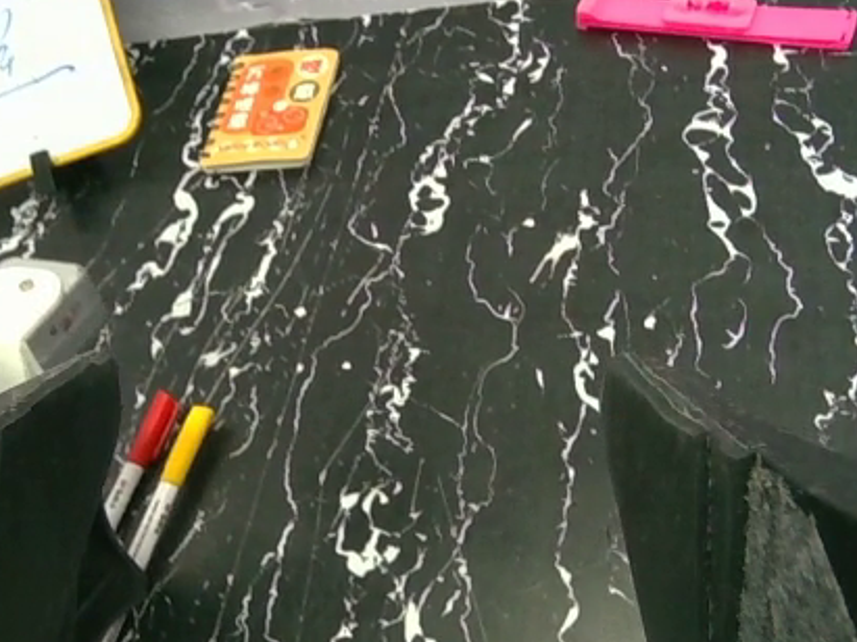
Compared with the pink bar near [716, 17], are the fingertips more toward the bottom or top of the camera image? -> The fingertips are nearer the bottom of the camera image than the pink bar near [716, 17].
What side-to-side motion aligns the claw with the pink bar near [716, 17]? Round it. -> Just about 20 centimetres to the right.
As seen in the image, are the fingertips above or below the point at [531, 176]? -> The fingertips appear below the point at [531, 176] in the image.
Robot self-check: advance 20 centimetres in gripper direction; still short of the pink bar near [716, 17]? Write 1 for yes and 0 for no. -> 1
